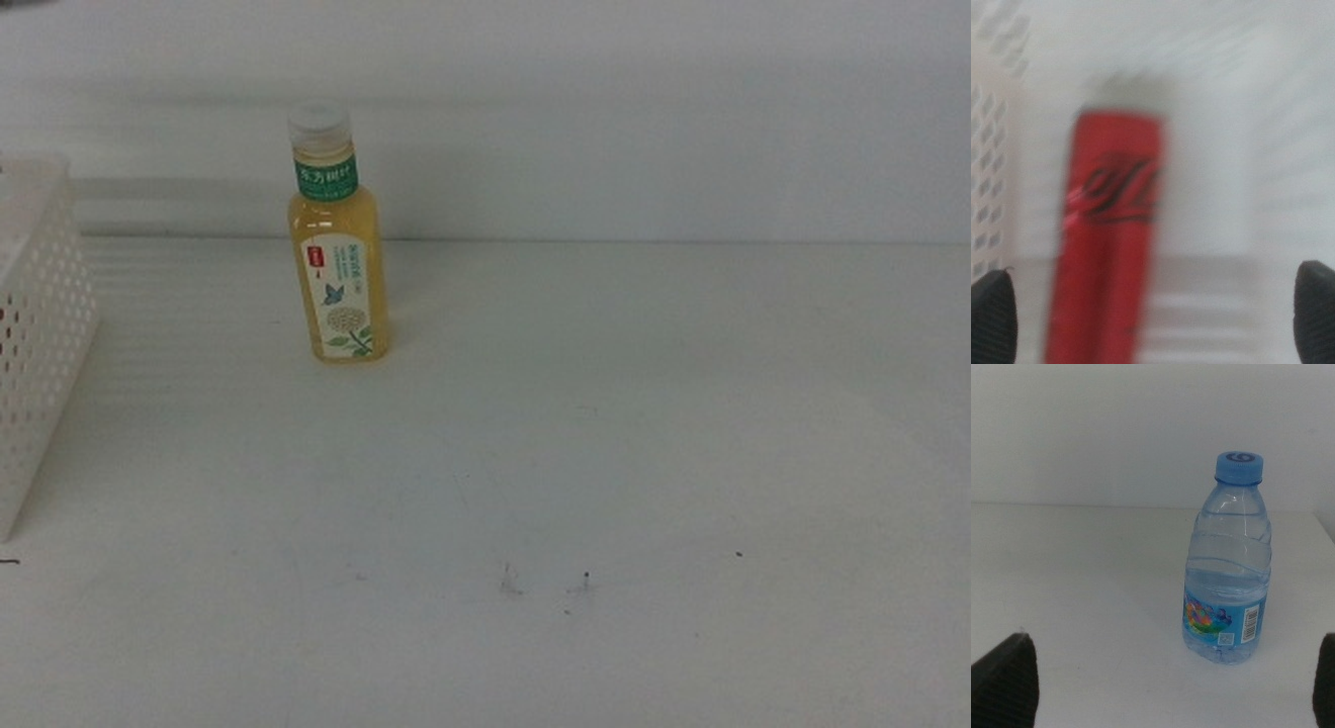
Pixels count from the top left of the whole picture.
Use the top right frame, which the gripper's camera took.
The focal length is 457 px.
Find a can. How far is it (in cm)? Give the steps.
Location: (1110, 232)
Edge pixels: (1062, 234), (1149, 245)
Size in pixels = sqrt((1149 - 1062)**2 + (245 - 234)**2) = 88 px
Real size ~ 4.5 cm
Depth = focal length * real size / size in pixels = 457 * 4.5 / 88 = 23.4 cm
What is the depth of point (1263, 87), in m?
0.297
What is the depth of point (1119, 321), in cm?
22.5
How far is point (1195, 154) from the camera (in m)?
0.285
